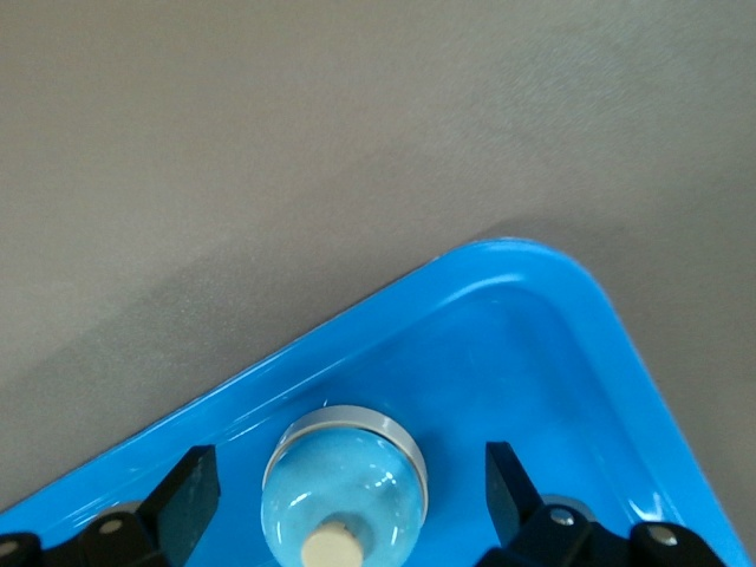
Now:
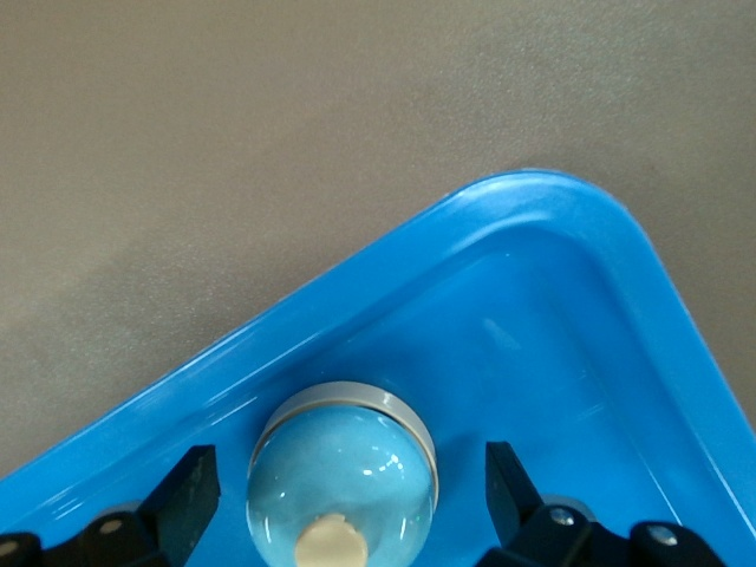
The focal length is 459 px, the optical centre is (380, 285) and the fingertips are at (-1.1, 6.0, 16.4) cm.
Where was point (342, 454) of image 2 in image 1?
[343, 471]
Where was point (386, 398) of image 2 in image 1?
[385, 422]
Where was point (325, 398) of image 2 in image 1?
[331, 421]
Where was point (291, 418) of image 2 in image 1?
[302, 437]
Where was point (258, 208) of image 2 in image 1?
[277, 254]
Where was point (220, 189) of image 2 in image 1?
[245, 236]
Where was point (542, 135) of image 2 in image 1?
[525, 198]
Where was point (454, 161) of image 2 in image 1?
[448, 218]
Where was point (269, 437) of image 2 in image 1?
[283, 452]
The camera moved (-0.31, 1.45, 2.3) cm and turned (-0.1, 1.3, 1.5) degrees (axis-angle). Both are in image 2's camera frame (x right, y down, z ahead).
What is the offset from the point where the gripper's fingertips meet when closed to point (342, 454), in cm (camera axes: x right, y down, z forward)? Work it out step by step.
Same point in image 1: (343, 471)
Lens distortion: small, but the shift is too small to rely on once the turn is undone
Estimated depth ≈ 12.9 cm
Right of the camera = (x − centre x) × depth / focal length = (342 − 380) × 12.9 / 459 = -1.1 cm
Down from the camera = (y − centre y) × depth / focal length = (454 − 285) × 12.9 / 459 = 4.7 cm
Offset = (right, down, depth) − fingertips = (-1.1, 4.7, 12.9) − (-1.1, 6.0, 16.4) = (0.0, -1.3, -3.5) cm
Would closing now pinch that exact spot? maybe
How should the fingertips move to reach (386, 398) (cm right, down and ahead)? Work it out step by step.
Same point in image 1: (385, 422)
Lens distortion: small
Without the rotation = (385, 422) rotated by (0.1, -1.3, -1.5) degrees = (378, 421)
Shift in y = 421 − 398 = 23 px
Pixels from centre = 421 − 285 = 136 px
Depth = (focal length × move down − pixels from centre × move ahead) / shift = (459 × 1.45 − 136 × 2.3) / 23 = (665.55 − 312.8) / 23 = 352.75 / 23 = 15.3 cm
Right of the camera = (x − centre x) × depth / focal length = (386 − 380) × 15.3 / 459 = 0.2 cm
Down from the camera = (y − centre y) × depth / focal length = (398 − 285) × 15.3 / 459 = 3.8 cm
Offset = (right, down, depth) − fingertips = (0.2, 3.8, 15.3) − (-1.1, 6.0, 16.4) = (1.3, -2.2, -1.1) cm
Would closing now pinch that exact spot? no
